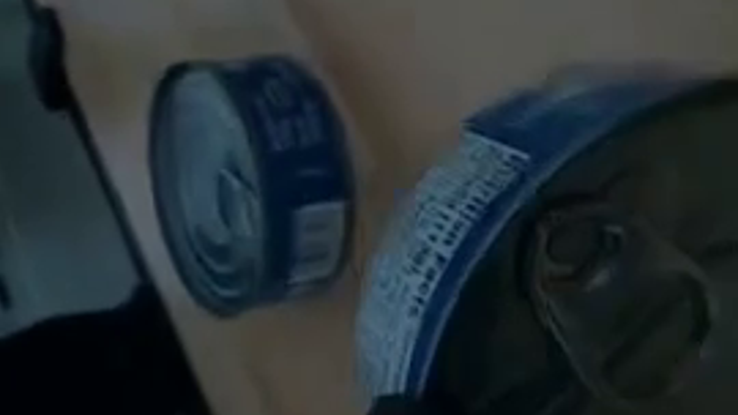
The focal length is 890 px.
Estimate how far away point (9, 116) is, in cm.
64.1
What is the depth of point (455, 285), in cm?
10.4
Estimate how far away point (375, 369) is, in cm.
11.2
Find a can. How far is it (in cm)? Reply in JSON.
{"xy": [252, 167], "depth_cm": 26.2}
